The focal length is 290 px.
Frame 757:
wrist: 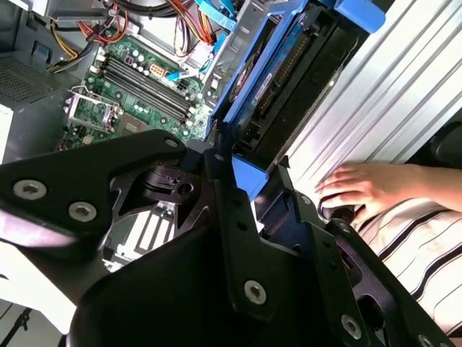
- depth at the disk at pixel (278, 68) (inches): 5
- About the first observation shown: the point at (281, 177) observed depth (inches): 5
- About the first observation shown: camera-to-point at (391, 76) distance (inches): 17
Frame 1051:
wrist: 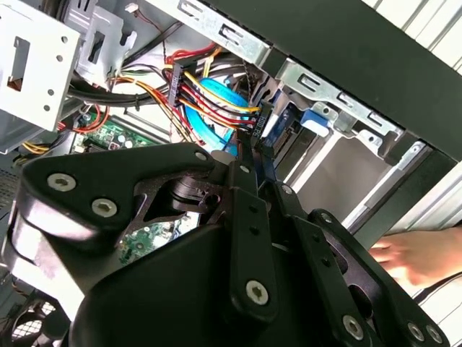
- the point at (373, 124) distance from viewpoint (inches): 6
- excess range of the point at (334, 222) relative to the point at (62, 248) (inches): 2
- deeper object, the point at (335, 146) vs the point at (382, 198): point at (335, 146)
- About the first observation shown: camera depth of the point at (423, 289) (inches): 24
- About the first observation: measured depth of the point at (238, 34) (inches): 11
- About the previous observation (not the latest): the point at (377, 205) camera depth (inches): 18
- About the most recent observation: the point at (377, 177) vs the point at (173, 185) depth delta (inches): 3
